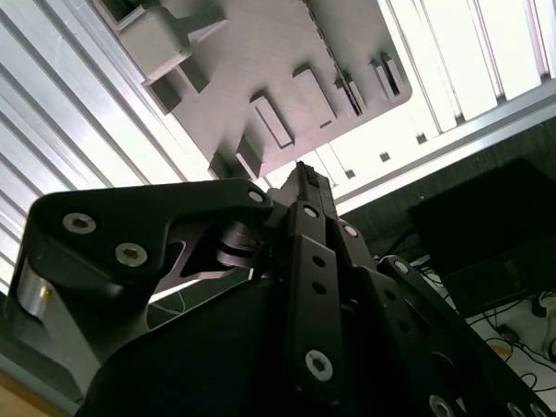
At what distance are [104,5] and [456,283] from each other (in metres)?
1.12

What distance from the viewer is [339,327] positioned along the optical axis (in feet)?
0.25

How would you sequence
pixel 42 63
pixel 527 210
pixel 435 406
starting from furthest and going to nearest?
pixel 527 210 > pixel 42 63 > pixel 435 406

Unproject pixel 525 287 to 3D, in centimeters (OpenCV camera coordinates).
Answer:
(74.7, 24.0, 108.0)

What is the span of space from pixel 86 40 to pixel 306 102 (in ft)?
0.68

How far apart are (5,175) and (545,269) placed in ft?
4.16

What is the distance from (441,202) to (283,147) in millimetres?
1103

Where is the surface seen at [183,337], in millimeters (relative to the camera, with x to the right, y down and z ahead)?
(-17, 23, 65)

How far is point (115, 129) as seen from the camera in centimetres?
37.6

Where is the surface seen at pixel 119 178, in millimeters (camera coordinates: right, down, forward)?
(-177, -34, 406)

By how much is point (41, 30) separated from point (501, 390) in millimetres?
416

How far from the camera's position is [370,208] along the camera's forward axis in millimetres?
1369

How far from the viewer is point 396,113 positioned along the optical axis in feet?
1.16

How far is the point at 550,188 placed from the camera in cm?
106.6

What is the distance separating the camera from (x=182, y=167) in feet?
1.30

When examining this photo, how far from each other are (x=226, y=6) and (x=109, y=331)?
306 mm

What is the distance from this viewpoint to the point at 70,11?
0.32 m

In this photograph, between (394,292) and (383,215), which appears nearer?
(394,292)

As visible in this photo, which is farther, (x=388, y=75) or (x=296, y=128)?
(x=296, y=128)

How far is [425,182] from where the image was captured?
4.256 feet

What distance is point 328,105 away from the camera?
1.101 ft

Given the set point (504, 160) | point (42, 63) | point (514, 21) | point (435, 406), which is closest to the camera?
point (435, 406)
